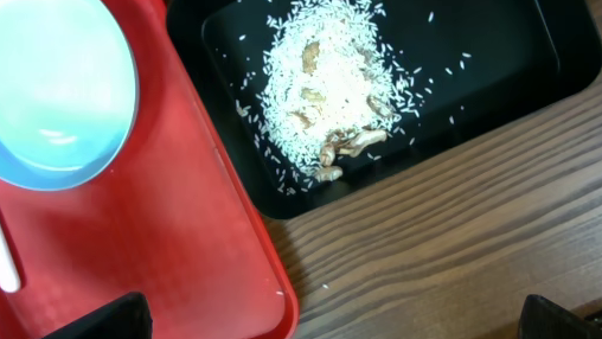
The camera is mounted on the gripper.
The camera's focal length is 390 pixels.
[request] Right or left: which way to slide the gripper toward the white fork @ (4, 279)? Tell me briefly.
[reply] In this image, the white fork @ (4, 279) sits on the gripper's left.
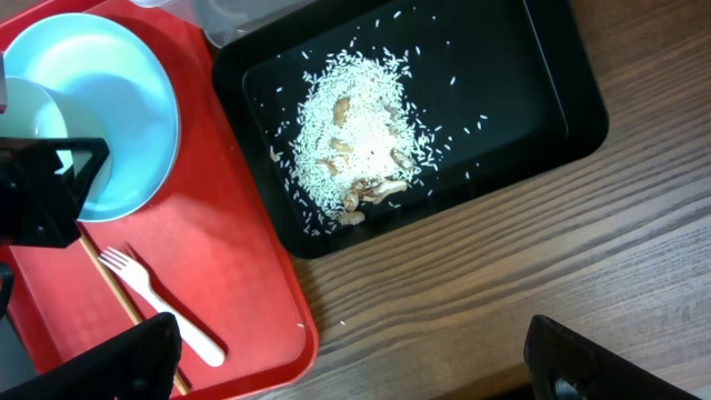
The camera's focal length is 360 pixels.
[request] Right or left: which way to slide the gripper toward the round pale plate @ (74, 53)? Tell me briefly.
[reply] In this image, the round pale plate @ (74, 53) sits on the gripper's left.
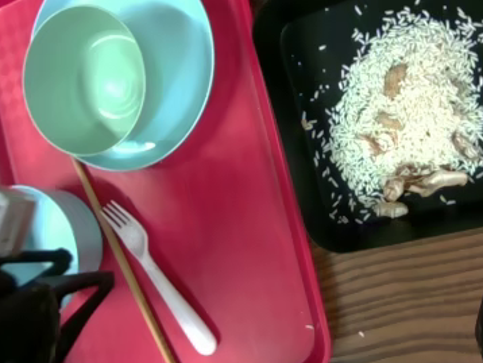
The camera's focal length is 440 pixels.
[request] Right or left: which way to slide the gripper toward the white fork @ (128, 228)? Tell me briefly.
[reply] In this image, the white fork @ (128, 228) sits on the gripper's left.
